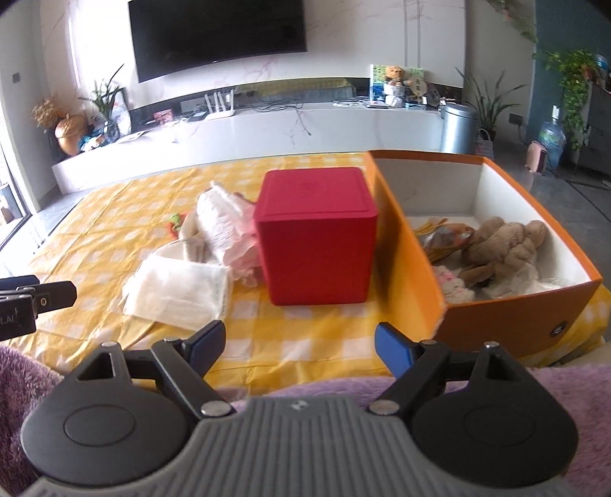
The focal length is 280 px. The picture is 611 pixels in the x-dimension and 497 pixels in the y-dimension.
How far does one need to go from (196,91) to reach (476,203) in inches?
79.29

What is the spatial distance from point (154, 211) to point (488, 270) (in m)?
0.588

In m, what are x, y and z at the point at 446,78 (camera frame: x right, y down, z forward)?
(1.071, -1.322, 1.605)

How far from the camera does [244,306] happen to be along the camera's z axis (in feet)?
1.103

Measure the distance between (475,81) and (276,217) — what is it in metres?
2.301

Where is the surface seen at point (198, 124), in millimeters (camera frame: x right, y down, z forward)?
(-680, -878, 1660)

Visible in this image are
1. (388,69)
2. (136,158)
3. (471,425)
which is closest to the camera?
(471,425)

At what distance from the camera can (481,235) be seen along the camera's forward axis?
0.294m

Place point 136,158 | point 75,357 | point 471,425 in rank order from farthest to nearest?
point 136,158 > point 75,357 > point 471,425

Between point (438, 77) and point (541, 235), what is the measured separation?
2.010m

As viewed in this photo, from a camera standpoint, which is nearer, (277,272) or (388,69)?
(277,272)

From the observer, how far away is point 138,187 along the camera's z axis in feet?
2.138

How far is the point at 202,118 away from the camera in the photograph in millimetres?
1694

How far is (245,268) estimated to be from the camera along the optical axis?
13.31 inches

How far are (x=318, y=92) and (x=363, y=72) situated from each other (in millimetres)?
350

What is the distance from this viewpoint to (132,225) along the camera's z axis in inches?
19.75

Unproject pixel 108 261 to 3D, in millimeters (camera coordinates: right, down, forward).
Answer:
(-336, 6, 419)

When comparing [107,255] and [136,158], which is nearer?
[107,255]

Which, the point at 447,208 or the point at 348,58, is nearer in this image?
the point at 447,208

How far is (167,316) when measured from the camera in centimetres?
31.3

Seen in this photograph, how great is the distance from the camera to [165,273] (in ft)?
1.111

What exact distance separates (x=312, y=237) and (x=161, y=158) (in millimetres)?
1956

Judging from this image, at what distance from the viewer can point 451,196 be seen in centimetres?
43.2
